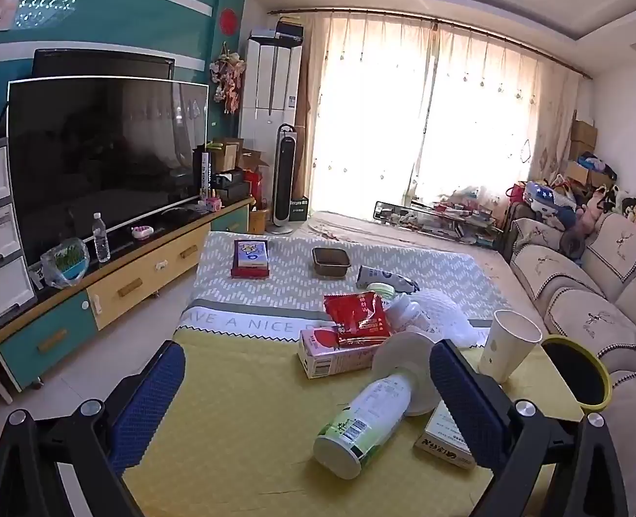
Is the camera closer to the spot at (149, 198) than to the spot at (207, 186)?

yes

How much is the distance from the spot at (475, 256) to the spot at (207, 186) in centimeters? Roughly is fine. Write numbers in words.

two hundred twenty centimetres

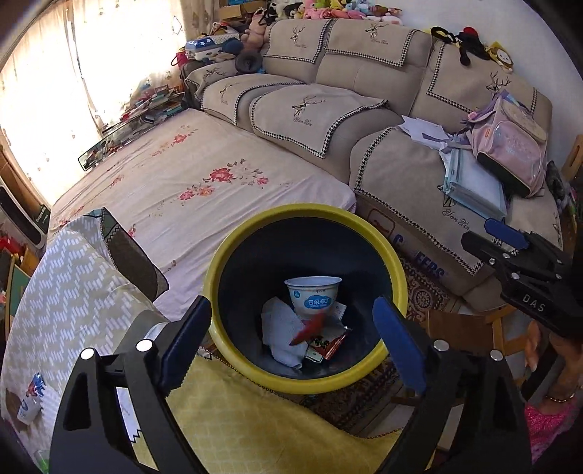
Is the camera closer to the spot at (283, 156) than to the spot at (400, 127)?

no

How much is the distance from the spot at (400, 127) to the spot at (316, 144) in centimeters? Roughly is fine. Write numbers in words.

thirty-nine centimetres

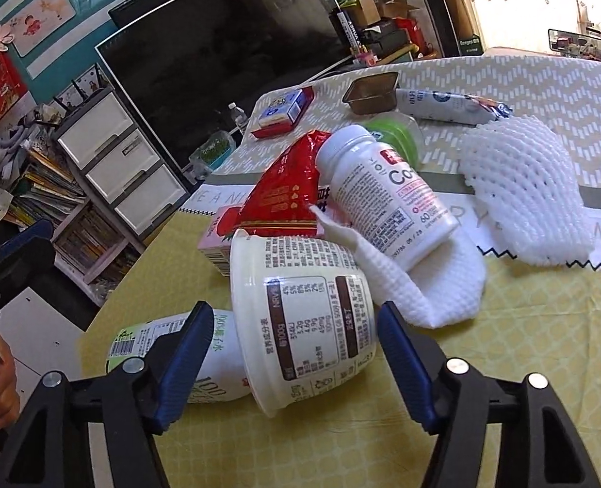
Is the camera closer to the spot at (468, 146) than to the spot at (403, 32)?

yes

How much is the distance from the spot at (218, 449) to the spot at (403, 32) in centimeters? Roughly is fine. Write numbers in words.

two hundred thirty-six centimetres

